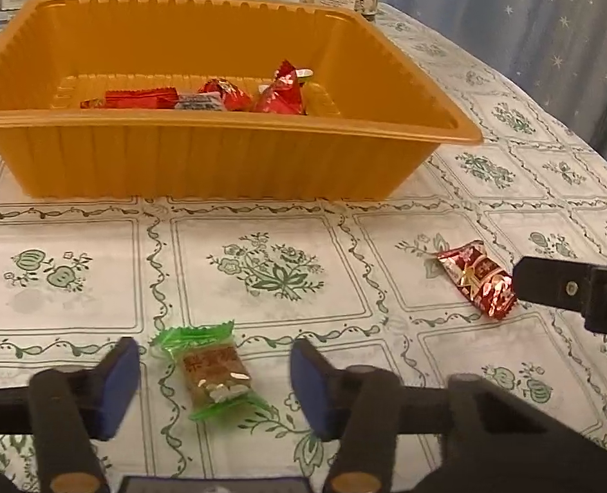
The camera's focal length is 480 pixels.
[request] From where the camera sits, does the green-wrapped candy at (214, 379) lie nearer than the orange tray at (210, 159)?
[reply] yes
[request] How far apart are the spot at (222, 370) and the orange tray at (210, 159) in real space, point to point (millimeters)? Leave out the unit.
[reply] 107
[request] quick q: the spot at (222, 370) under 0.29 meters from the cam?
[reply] yes
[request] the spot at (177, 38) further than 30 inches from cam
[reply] no
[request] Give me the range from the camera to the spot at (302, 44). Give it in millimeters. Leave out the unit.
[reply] 378
